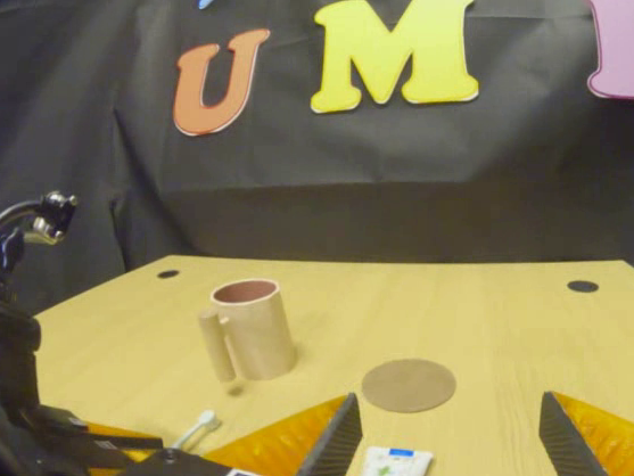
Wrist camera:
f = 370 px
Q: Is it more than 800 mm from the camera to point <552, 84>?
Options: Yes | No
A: No
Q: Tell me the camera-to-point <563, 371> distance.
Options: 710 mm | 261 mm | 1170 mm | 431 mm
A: 261 mm
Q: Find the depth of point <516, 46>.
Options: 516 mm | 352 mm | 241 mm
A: 516 mm
